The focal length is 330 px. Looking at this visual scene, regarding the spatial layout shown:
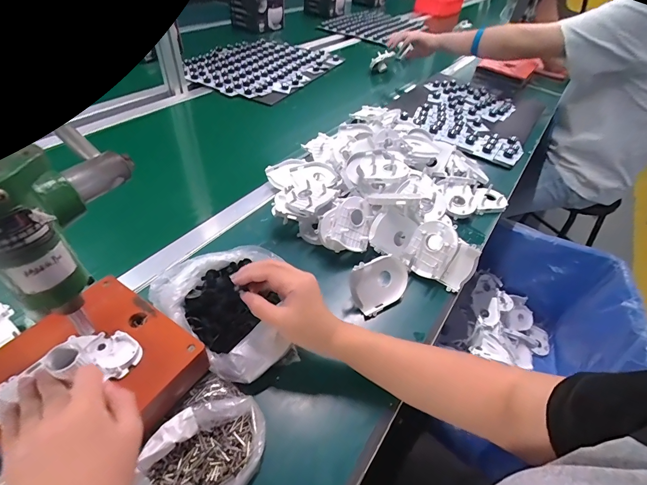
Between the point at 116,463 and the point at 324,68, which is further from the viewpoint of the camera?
the point at 324,68

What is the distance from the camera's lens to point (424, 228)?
48.6cm

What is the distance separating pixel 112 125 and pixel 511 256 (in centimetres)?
108.7

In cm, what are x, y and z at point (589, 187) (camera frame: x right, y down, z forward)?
(80.3, -16.7, 101.1)

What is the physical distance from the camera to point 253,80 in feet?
3.006

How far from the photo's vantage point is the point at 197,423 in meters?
0.321

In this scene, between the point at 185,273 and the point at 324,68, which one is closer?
the point at 185,273

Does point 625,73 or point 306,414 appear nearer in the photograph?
point 306,414

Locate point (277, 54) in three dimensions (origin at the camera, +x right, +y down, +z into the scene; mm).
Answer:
(-146, -590, 1052)

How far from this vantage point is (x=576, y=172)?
1.012 meters

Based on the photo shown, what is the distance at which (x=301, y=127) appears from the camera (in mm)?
1083

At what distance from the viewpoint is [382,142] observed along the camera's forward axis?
2.185ft

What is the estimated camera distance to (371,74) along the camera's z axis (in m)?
1.075

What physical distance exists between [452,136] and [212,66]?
2.247ft

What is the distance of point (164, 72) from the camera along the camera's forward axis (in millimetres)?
819

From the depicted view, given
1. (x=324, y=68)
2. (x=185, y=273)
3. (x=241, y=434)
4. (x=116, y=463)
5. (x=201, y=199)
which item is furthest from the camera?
(x=201, y=199)

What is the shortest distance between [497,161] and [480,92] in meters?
0.350

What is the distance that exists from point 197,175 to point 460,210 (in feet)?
2.700

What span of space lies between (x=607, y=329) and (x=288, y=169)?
741 millimetres

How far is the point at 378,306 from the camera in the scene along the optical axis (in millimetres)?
457

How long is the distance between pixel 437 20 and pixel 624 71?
4.113ft

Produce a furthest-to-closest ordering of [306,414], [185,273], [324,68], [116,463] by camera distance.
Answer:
[324,68] → [185,273] → [306,414] → [116,463]

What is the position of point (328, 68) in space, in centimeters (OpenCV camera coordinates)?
(1.7, -54.3, 104.3)
